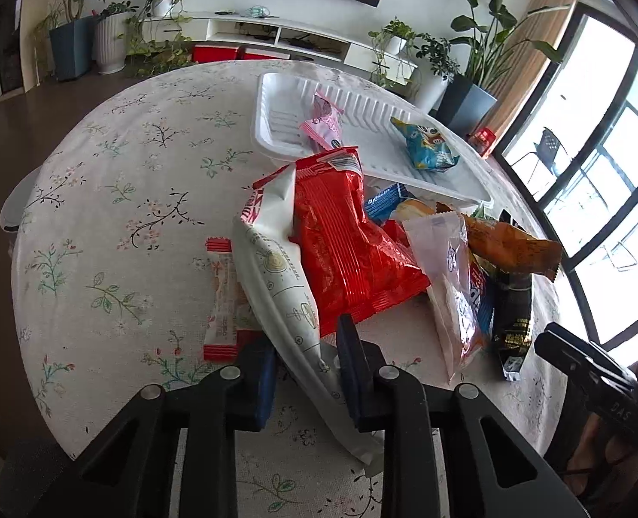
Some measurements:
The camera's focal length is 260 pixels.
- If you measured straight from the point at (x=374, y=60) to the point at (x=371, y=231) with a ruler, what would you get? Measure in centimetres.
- ~194.9 centimetres
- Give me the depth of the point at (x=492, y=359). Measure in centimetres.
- 17.2 centimetres or so.
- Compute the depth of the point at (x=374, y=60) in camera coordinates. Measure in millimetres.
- 1463 millimetres or so.
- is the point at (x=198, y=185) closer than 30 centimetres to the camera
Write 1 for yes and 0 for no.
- 1
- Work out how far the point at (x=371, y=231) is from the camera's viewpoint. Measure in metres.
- Maybe 0.142 metres.
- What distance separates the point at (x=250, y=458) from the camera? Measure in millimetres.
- Around 96 millimetres.
